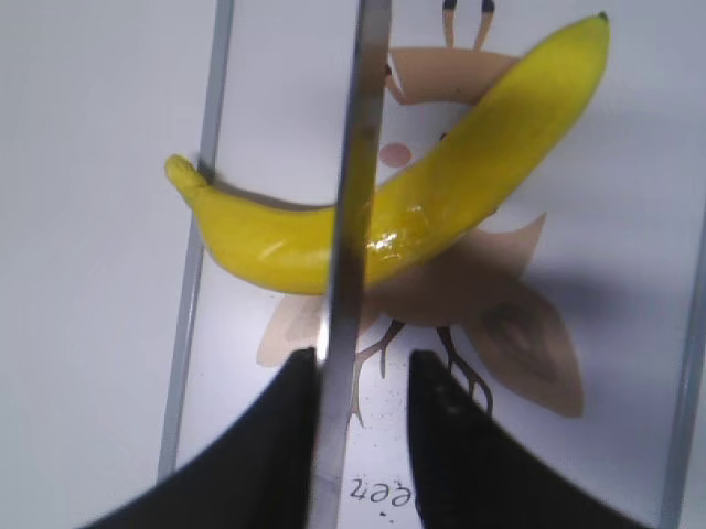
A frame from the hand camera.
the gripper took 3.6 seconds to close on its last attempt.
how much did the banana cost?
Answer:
can't tell from the photo
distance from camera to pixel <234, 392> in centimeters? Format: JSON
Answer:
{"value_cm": 24.0}
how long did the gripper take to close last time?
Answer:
3.6 seconds
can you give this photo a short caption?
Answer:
a shiny yellow banana lies across a cartoon drawing on a pale surface, with a grey strip passing in front of it.
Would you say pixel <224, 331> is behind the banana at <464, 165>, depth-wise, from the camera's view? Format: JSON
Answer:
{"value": true}
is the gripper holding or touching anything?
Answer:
a long, flat grey strip runs up from by the dark gripper fingers, but it's hard to tell if they're really holding it.
